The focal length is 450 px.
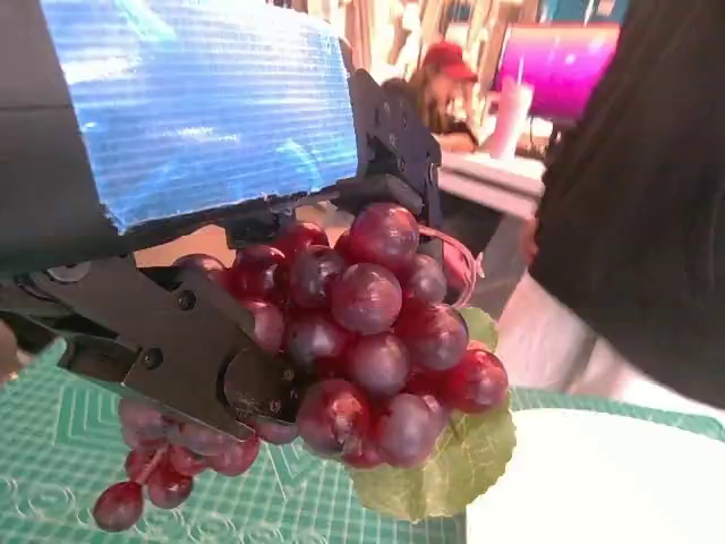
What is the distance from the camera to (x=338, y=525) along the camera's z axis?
26.2 cm

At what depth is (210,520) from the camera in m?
0.251

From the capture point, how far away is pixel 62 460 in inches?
10.82

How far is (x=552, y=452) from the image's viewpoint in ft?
1.026

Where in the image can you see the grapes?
(363,341)

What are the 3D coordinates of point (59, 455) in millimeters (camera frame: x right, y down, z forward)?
(-191, 114, 279)

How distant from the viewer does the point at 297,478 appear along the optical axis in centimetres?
28.8

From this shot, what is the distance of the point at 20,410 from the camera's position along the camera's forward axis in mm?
307

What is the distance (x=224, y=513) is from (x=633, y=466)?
0.285 meters

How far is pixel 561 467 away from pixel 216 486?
0.233m

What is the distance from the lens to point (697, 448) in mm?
328

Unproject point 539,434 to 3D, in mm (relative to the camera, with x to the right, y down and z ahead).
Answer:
(127, 113, 313)

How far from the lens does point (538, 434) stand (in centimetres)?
31.3
